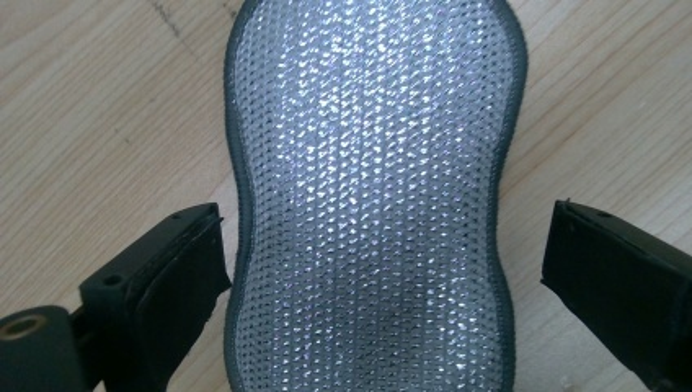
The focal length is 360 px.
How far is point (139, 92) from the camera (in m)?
0.141
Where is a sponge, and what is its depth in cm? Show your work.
Position in the image: (371, 164)
Opposite edges: (239, 196), (496, 196)
Apparent size = 496 - 239 = 257 px
Physical size ≈ 7.7 cm
Distance from the camera = focal length × physical size / apparent size = 360 × 7.7 / 257 = 10.8 cm
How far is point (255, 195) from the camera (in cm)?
10.6
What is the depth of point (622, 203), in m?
0.122
